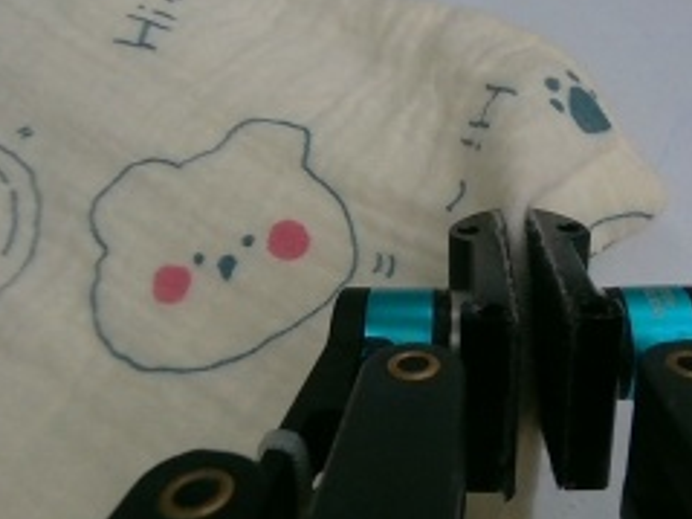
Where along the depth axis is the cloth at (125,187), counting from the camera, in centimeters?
13.8 centimeters
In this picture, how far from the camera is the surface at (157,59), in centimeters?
15.9 centimeters
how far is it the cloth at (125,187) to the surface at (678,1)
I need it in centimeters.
16.0 centimeters
